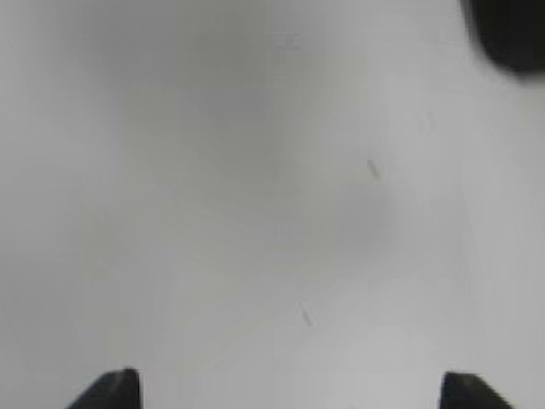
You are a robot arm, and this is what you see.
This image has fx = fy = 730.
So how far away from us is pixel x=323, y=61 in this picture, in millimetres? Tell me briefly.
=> The camera sees pixel x=323, y=61 at a depth of 200 millimetres.
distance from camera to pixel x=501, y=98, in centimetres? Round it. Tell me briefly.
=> Seen from the camera, pixel x=501, y=98 lies at a depth of 20 centimetres.
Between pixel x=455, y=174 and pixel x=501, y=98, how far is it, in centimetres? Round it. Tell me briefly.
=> The straight-line distance between pixel x=501, y=98 and pixel x=455, y=174 is 2 centimetres.
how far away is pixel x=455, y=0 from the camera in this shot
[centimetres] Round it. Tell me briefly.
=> In camera coordinates, pixel x=455, y=0 has a depth of 20 centimetres.
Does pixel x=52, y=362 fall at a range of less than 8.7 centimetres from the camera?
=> No.
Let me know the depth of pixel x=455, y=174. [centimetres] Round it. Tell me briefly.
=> From the viewpoint of this photo, pixel x=455, y=174 is 20 centimetres away.
